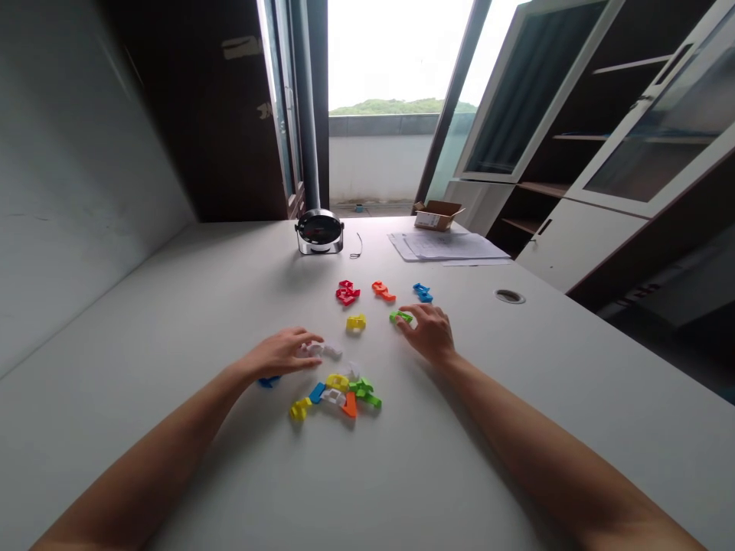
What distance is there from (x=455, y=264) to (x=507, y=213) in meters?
8.268

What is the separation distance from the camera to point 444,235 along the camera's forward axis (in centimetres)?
97.5

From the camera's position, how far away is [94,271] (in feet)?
1.725

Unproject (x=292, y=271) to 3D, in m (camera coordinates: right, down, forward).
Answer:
(-0.229, -0.017, 0.692)

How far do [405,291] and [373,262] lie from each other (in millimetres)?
174

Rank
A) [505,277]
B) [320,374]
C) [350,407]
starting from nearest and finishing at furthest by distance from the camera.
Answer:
[350,407]
[320,374]
[505,277]

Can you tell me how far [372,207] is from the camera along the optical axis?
3.191 metres

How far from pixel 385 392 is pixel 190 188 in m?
1.215

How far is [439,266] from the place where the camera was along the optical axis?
782 millimetres

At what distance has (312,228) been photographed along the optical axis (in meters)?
0.708

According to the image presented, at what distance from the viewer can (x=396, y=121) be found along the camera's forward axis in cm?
241.1

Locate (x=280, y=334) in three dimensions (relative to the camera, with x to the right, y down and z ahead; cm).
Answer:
(-16.0, 14.3, 41.3)

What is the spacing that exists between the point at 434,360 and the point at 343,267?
415 millimetres

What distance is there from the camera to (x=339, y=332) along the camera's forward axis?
0.509 m

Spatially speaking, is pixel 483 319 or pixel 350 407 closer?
pixel 350 407

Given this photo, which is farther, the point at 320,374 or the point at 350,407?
the point at 320,374

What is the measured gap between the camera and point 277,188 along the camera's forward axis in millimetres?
975

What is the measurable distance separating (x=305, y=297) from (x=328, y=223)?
1.080 ft

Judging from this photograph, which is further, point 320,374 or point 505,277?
point 505,277

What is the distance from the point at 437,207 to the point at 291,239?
59.7cm

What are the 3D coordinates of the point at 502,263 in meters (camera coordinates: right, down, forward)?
(0.410, -0.053, 0.845)

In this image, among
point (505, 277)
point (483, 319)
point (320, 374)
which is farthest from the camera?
point (505, 277)

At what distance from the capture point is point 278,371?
357 millimetres
